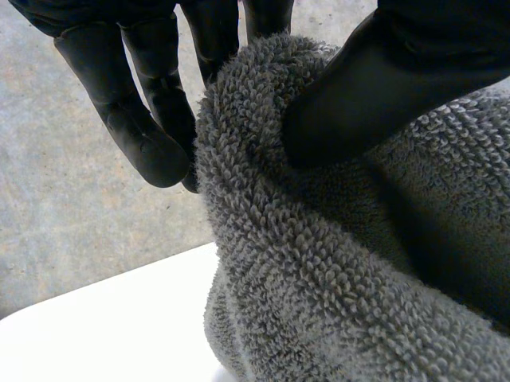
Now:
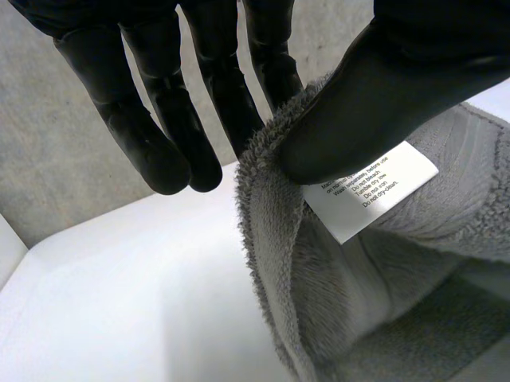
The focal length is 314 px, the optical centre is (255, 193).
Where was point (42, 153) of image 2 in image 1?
[31, 221]
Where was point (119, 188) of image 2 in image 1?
[103, 260]
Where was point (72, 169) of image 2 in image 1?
[58, 238]
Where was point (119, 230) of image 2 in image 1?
[92, 303]
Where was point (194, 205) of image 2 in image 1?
[173, 279]
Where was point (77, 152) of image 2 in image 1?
[66, 221]
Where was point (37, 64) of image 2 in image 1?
[44, 139]
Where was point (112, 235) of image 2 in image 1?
[83, 308]
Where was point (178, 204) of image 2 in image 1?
[158, 277]
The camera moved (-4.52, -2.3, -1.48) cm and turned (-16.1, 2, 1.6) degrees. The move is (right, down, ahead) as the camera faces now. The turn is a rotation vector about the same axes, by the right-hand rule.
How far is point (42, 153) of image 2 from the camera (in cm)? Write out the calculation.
Match in image 1: (31, 221)
Lens distortion: small
Without the rotation = (31, 221) rotated by (16.1, -2, -1.6) degrees = (11, 138)
Parallax in x = 11 − 42 = -31 px
Pixels from centre = 11 − 255 = -244 px
Depth = (focal length × move right − pixels from centre × move ahead) / parallax = (314 × (-4.52) − (-244) × (-1.48)) / (-31) = (-1419.28 − 361.12) / (-31) = -1780.4 / (-31) = 57.4 cm
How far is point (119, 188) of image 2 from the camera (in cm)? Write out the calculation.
Match in image 1: (103, 260)
Lens distortion: small
Without the rotation = (103, 260) rotated by (16.1, -2, -1.6) degrees = (93, 175)
Parallax in x = 93 − 119 = -26 px
Pixels from centre = 93 − 255 = -162 px
Depth = (focal length × move right − pixels from centre × move ahead) / parallax = (314 × (-4.52) − (-162) × (-1.48)) / (-26) = (-1419.28 − 239.76) / (-26) = -1659.04 / (-26) = 63.8 cm
